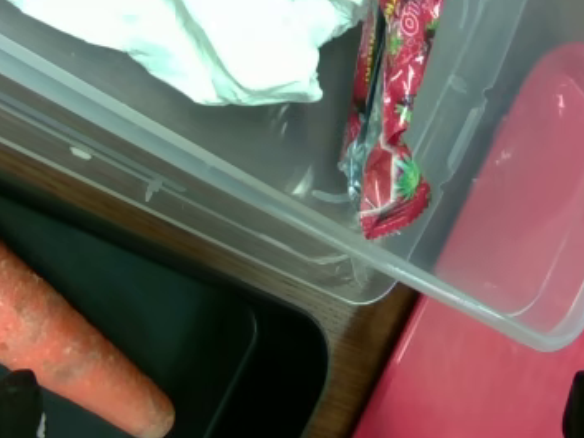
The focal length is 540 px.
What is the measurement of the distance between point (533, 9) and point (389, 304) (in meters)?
0.169

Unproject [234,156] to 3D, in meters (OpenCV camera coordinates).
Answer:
(-0.022, -0.024, 0.207)

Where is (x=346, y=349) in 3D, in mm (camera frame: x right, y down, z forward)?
(26, 61, 252)

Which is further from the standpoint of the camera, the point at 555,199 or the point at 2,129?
the point at 555,199

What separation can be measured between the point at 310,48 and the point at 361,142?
0.045 metres

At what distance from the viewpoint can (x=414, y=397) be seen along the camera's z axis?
0.276 m

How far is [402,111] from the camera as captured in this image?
0.695ft

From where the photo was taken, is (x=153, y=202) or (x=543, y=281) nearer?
(x=543, y=281)

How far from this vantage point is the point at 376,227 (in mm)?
208

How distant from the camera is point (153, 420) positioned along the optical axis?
189 mm

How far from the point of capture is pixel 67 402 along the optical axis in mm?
192

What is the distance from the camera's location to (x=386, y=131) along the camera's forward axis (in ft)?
0.687

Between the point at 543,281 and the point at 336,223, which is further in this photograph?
the point at 336,223

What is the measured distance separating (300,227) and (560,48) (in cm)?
18.3

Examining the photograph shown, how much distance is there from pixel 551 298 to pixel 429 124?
111mm

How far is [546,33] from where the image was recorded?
10.98 inches

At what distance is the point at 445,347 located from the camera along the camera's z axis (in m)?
0.282
